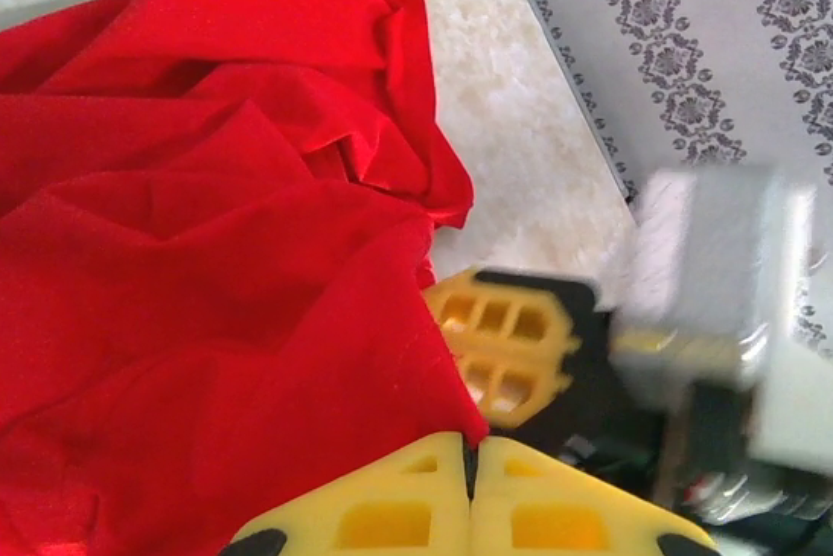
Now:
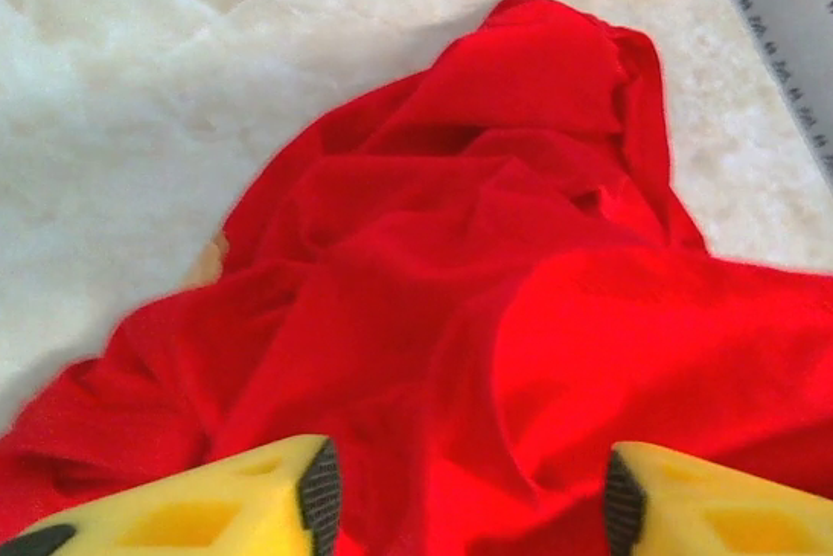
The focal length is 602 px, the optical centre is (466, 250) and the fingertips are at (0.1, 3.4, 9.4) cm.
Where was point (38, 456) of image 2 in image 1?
out of view
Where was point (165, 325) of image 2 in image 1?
out of view
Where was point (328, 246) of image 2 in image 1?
[1, 215]
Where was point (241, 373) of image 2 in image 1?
out of view
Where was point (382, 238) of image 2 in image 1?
[73, 202]
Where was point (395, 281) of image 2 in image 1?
[91, 255]
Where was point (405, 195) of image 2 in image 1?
[104, 150]
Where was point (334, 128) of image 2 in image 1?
[6, 58]
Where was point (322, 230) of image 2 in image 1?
out of view
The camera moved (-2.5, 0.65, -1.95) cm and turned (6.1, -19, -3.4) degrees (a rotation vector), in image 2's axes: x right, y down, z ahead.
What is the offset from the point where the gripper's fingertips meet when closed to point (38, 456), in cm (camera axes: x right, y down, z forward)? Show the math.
In image 1: out of view, so can't triangulate
Depth by eye ≈ 21.9 cm
Right of the camera ≈ -15.8 cm
Down from the camera ≈ 7.6 cm
From the fingertips = (right, down, depth) − fingertips = (-15.8, 7.6, 21.9) − (0.1, 3.4, 9.4) = (-15.9, 4.2, 12.5) cm
If I closed now, would that point be between the fingertips? no
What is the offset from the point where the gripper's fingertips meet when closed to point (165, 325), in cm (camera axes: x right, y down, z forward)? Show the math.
In image 1: out of view, so can't triangulate
Depth by eye ≈ 23.0 cm
Right of the camera = (x − centre x) × depth / focal length = (165 − 466) × 23.0 / 602 = -11.5 cm
Down from the camera = (y − centre y) × depth / focal length = (325 − 250) × 23.0 / 602 = 2.9 cm
From the fingertips = (right, down, depth) − fingertips = (-11.5, 2.9, 23.0) − (0.1, 3.4, 9.4) = (-11.6, -0.5, 13.6) cm
If I closed now, would that point be between the fingertips? no
